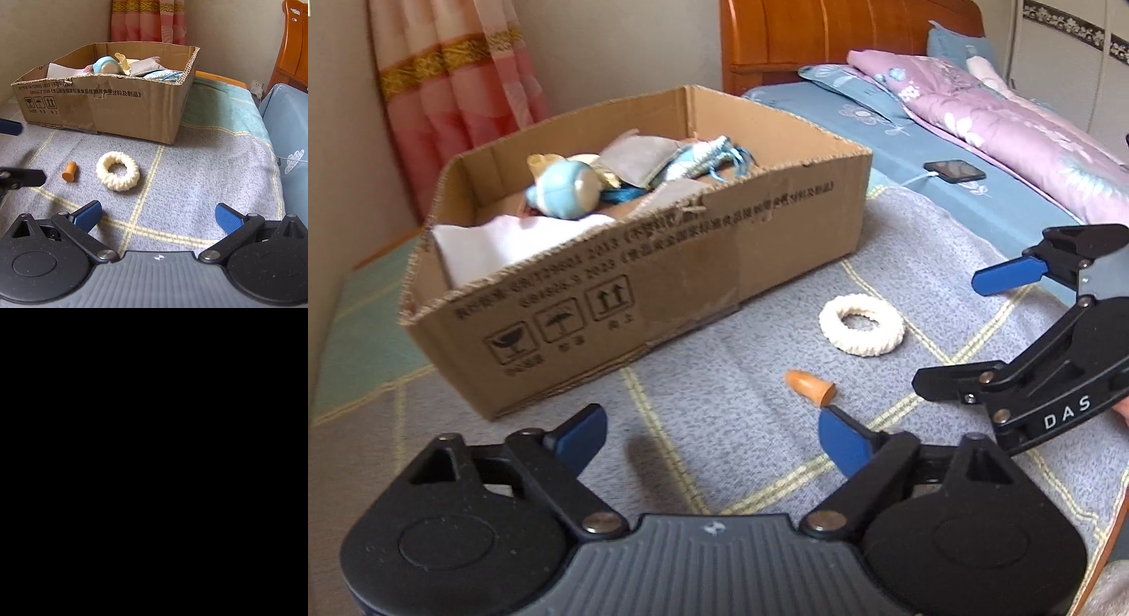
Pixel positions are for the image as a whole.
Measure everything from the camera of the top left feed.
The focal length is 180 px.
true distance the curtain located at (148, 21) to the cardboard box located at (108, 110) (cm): 71.4
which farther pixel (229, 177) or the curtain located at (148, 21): curtain located at (148, 21)
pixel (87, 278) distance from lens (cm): 4.0
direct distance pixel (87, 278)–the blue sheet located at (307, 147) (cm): 70.6
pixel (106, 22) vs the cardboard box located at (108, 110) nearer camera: cardboard box located at (108, 110)
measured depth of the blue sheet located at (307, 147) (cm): 45.3
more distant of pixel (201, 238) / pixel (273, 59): pixel (273, 59)
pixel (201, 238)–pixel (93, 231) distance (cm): 9.3
